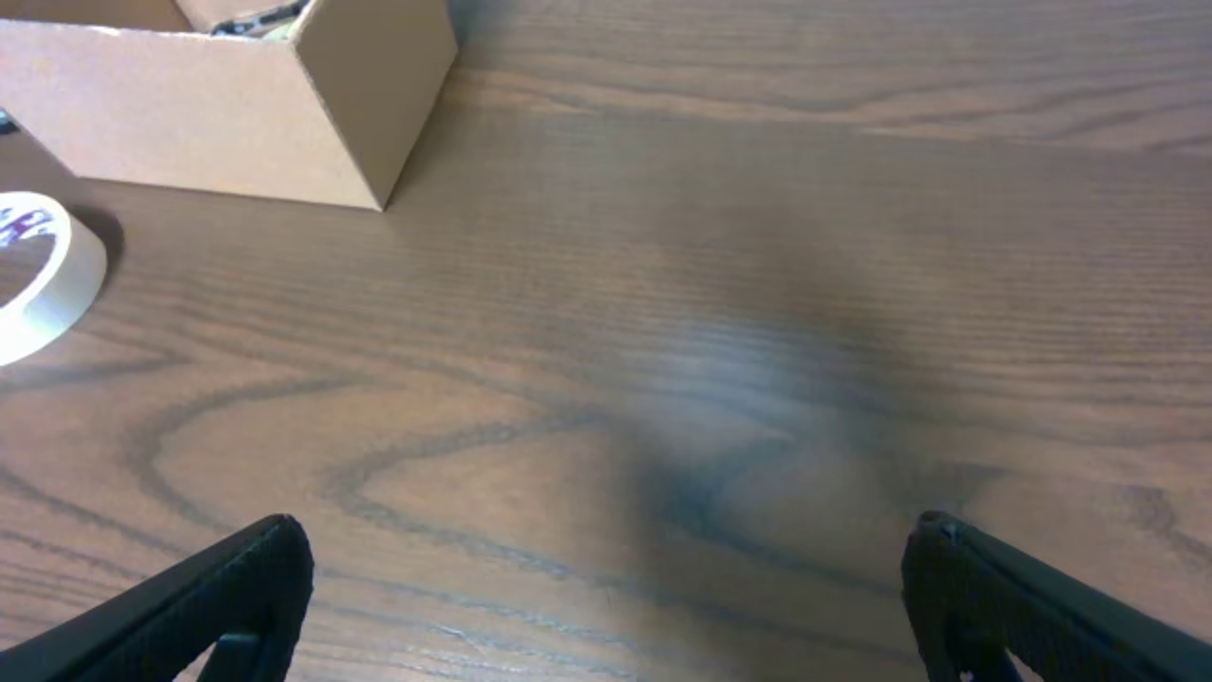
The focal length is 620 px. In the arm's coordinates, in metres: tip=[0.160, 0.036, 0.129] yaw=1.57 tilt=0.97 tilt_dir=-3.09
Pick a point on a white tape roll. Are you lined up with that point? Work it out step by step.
White tape roll: at (48, 305)
Going straight down, the gripper lands at: (630, 642)
Error right in the picture: about -0.272 m
Error up in the picture: about 0.140 m
Picture right, in the arm's axes = (cos(yaw), sin(yaw)) = (cos(1.57), sin(1.57)) = (0.001, 1.000)
Picture up, in the arm's axes = (-sin(yaw), cos(yaw)) = (-1.000, 0.001)
Move = error right * picture right + error up * picture up = -0.272 * (0.001, 1.000) + 0.140 * (-1.000, 0.001) = (-0.140, -0.272) m
Target = tip + move = (0.160, 0.036) + (-0.140, -0.272) = (0.020, -0.236) m
Distance to move = sqrt((-0.140)^2 + (-0.272)^2) = 0.306 m
Lined up (within 0.02 m)? 0.306 >= 0.02, so no
